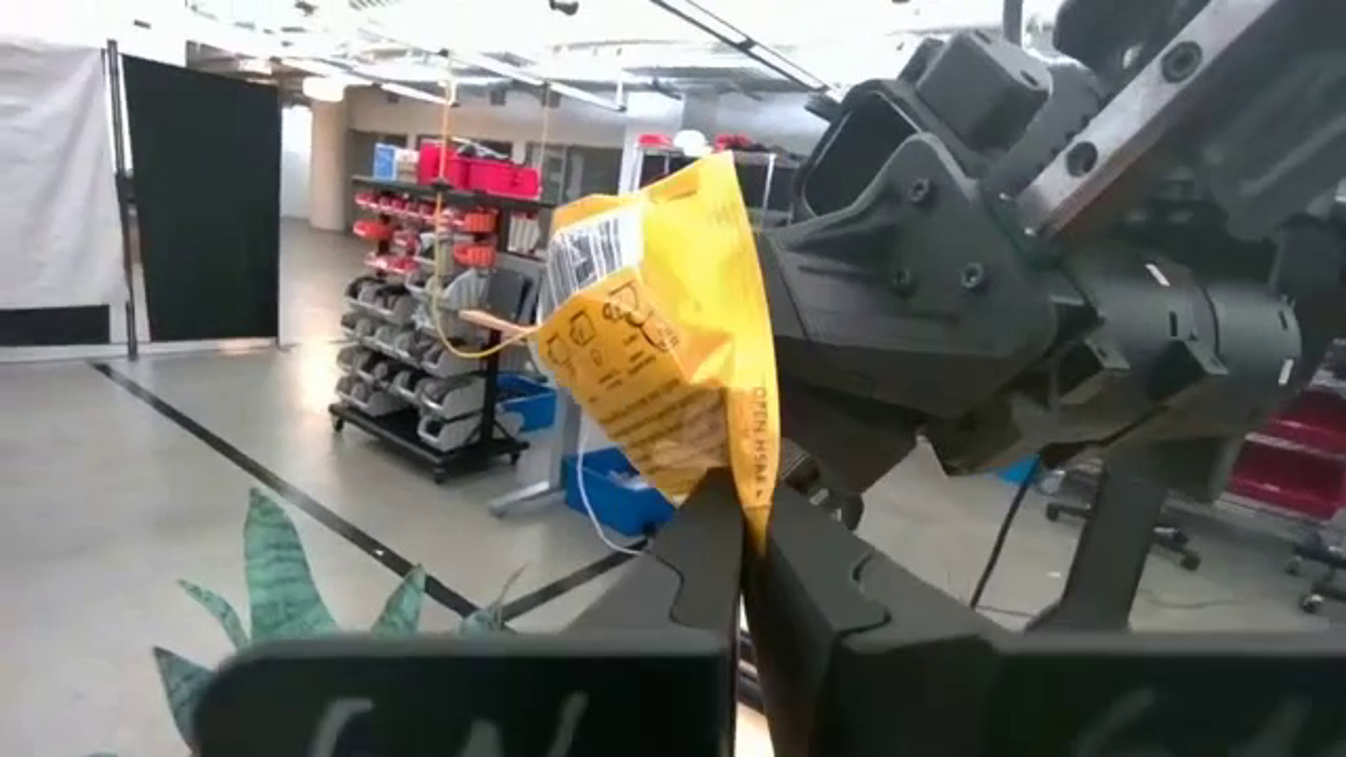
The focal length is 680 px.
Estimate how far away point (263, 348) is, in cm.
459.7
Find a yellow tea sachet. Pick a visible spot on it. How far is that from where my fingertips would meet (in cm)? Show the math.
Where the fingertips would meet: pixel (741, 503), depth: about 11.0 cm
Yellow tea sachet: pixel (653, 345), depth: about 10.4 cm
Ahead = object depth - fingertip depth = 10.4 - 11.0 = -0.6 cm
Right of the fingertips: about -1.4 cm
Down from the fingertips: about -2.5 cm
Total distance = sqrt(ahead^2 + right^2 + down^2) = sqrt((-0.6)^2 + (-1.4)^2 + (-2.5)^2) = 2.9 cm
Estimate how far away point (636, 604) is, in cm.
6.4
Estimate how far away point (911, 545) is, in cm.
300.9
